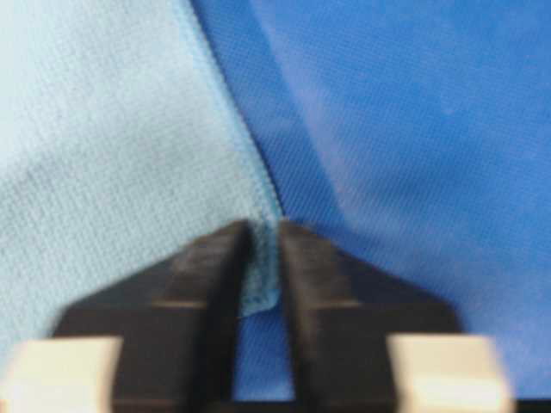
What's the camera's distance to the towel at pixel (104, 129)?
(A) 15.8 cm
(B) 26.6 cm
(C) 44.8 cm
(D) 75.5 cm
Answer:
A
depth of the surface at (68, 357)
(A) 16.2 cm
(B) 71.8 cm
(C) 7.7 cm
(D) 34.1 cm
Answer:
C
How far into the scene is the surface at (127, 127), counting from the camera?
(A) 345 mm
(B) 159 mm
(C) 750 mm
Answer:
B
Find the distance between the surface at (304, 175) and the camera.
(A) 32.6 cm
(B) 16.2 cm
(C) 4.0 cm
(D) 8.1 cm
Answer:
B
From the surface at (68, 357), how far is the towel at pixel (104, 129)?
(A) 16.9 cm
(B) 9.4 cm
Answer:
B
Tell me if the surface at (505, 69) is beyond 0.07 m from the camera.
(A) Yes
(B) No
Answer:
A
